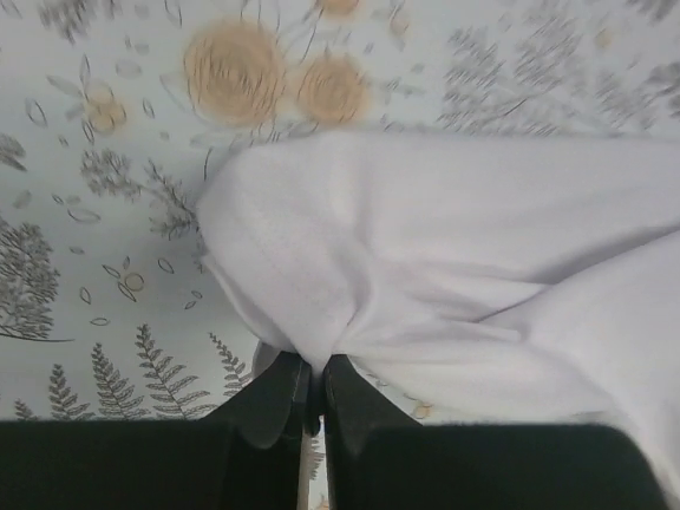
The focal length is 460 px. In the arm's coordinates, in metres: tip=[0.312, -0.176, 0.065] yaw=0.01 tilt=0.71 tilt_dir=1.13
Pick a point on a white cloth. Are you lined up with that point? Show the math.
White cloth: at (512, 278)
Going straight down, the gripper lands at: (265, 294)
Gap right in the image ≈ 0.131 m
Gap up in the image ≈ 0.000 m
Image right, in the arm's axes = (cos(yaw), sin(yaw)) = (cos(0.01), sin(0.01)) = (1.000, 0.010)
Image up, in the arm's axes = (-sin(yaw), cos(yaw)) = (-0.010, 1.000)
Move = gap right * image right + gap up * image up = 0.131 * (1.000, 0.010) + 0.000 * (-0.010, 1.000) = (0.131, 0.001) m
New position = tip + move = (0.312, -0.176) + (0.131, 0.001) = (0.443, -0.175) m
Length of the move = sqrt(0.131^2 + 0.001^2) = 0.131 m
Lined up (within 0.02 m)? 0.131 >= 0.02, so no
